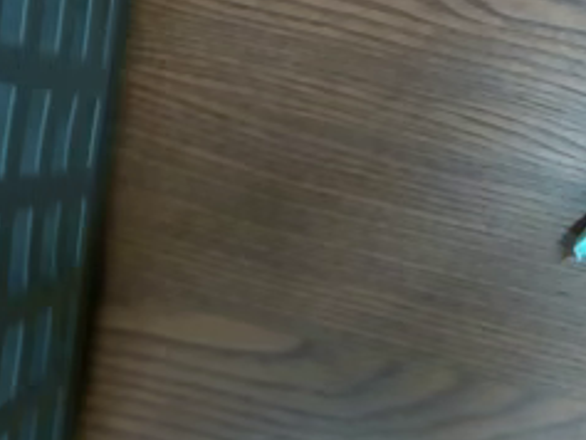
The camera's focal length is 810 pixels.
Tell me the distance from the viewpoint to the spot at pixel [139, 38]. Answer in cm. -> Estimated at 36.0 cm.
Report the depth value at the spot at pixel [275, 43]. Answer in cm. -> The spot at pixel [275, 43] sits about 34.7 cm away.
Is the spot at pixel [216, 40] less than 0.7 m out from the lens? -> Yes
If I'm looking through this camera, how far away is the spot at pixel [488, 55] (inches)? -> Its depth is about 12.9 in.
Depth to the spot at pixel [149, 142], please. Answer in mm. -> About 363 mm.
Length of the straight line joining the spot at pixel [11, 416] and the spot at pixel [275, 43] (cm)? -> Close to 17.2 cm.
